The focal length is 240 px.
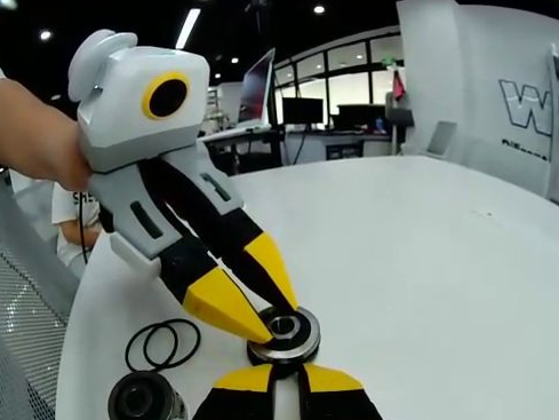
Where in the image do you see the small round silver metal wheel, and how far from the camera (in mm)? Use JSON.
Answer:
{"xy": [284, 332], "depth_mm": 116}

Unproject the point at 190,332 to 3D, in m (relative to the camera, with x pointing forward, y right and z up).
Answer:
(0.142, -0.062, -0.081)

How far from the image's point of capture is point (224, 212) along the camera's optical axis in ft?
0.447

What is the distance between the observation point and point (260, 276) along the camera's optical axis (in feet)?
0.425

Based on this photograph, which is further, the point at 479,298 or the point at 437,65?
the point at 437,65

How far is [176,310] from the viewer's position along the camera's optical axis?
0.162 meters

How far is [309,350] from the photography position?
10.6 cm

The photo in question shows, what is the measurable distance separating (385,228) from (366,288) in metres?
0.121

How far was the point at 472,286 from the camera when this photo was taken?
0.514ft

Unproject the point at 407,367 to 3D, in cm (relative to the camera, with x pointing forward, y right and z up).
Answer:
(10.3, 7.4, -8.8)

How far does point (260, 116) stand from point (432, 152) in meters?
1.786

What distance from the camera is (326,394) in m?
0.068

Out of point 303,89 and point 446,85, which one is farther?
point 303,89

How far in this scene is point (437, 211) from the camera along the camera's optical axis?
32.2 cm

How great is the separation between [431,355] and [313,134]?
1964 millimetres

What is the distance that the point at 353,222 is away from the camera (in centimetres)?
28.8

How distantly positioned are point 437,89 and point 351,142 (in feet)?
3.268

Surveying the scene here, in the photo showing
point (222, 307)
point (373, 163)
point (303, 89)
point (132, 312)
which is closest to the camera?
point (222, 307)
